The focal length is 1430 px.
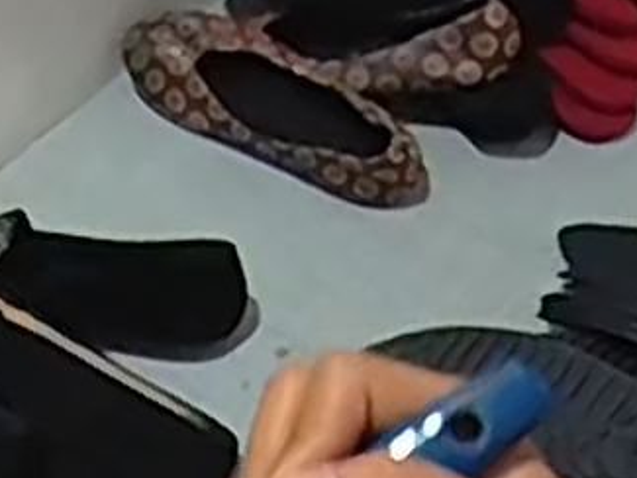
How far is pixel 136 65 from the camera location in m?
0.965

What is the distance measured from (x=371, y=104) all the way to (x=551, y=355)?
29.2cm

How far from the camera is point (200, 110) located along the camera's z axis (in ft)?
3.076

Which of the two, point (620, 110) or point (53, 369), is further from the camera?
point (620, 110)

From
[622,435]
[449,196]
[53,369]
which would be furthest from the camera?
[449,196]

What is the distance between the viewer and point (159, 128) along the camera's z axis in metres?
0.962

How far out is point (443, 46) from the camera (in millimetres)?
916

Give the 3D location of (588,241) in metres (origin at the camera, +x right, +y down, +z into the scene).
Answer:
(0.163, 0.002, 0.873)

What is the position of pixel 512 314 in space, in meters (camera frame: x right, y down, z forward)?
(0.113, 0.044, 0.841)

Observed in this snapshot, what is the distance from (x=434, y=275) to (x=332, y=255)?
0.208 feet

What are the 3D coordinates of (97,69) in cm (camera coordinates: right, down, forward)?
(-15.1, -11.5, 97.4)

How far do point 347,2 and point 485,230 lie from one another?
184 mm

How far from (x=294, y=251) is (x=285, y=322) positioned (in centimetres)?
5.1

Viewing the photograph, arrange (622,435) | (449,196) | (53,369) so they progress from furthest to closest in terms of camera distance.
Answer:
(449,196) > (53,369) > (622,435)

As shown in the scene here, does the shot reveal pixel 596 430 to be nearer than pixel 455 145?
Yes

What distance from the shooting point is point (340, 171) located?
897 millimetres

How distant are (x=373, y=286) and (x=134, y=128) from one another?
8.51 inches

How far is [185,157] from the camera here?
0.938 meters

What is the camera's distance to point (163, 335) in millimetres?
845

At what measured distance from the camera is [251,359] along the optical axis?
2.729 feet

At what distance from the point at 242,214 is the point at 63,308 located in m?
0.124

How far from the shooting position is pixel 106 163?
94.7cm

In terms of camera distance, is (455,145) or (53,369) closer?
(53,369)
